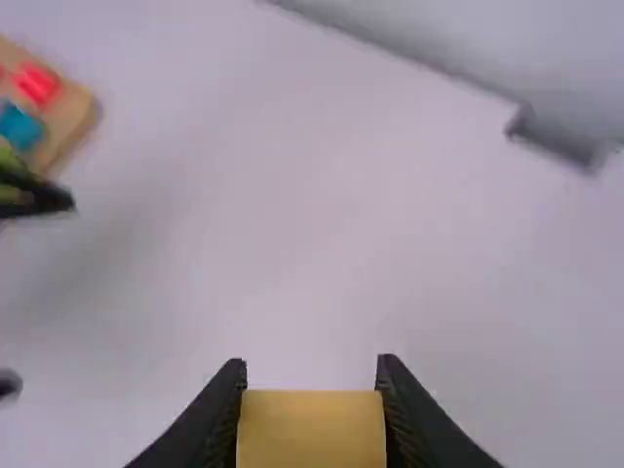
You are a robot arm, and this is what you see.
the yellow block at (312,429) z-depth	8.0 cm
the point at (565,22) depth	24.1 cm
point-to-point distance the point at (23,253)–the point at (367,304)	29.4 cm
the yellow block at (312,429) distance from the point at (565,22)	28.9 cm
lens-to-point at (23,253) distance	32.4 cm
further back: the point at (78,329) or the point at (367,304)	the point at (78,329)
